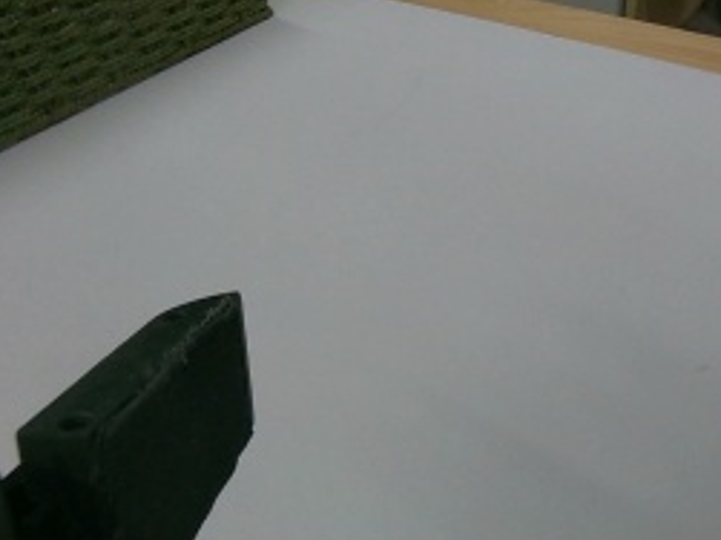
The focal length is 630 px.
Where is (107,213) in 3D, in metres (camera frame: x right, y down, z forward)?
(-0.131, -0.029, 0.353)

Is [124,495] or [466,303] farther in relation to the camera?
[466,303]

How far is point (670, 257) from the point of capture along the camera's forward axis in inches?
10.21

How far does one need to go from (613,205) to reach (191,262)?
205 millimetres

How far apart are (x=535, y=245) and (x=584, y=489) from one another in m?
0.119

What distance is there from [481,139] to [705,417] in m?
0.200

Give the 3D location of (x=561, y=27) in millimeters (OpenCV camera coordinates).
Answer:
(159, -194, 480)

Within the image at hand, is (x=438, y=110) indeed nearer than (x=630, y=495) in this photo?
No

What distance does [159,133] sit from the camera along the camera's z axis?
407 millimetres

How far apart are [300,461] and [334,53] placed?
32.1 centimetres

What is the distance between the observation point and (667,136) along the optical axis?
323mm

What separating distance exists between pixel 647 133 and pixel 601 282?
0.122 meters

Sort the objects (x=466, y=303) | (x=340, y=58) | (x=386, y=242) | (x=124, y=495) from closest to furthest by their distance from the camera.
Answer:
(x=124, y=495) → (x=466, y=303) → (x=386, y=242) → (x=340, y=58)

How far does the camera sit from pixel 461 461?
21.1cm

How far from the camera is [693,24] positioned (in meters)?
1.664

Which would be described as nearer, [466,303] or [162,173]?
[466,303]

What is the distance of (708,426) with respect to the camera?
20.0 centimetres

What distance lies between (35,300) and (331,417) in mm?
162

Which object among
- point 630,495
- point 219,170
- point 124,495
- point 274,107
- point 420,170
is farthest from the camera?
point 274,107

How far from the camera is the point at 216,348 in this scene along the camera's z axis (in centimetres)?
8.9

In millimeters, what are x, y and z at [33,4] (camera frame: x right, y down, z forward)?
(-188, -155, 398)

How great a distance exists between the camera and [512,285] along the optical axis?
0.867 feet

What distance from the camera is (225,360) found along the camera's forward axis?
0.091 metres
